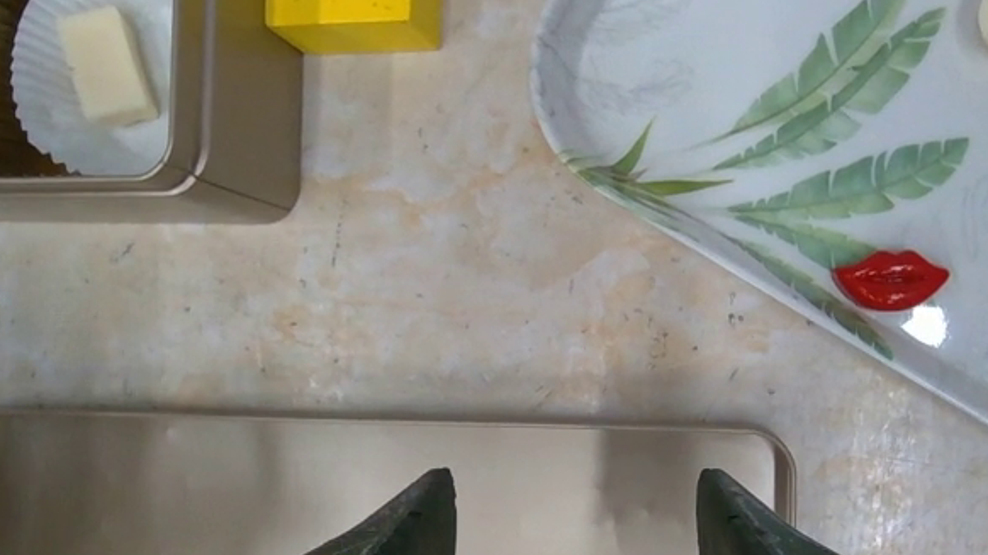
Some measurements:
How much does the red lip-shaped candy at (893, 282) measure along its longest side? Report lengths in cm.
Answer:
3.2 centimeters end to end.
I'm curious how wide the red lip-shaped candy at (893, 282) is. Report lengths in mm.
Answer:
roughly 17 millimeters
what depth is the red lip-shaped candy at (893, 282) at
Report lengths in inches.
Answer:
8.7 inches or so.
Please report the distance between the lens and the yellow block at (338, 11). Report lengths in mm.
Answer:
About 232 millimeters.
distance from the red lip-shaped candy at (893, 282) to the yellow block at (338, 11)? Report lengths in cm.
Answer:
roughly 19.3 centimeters
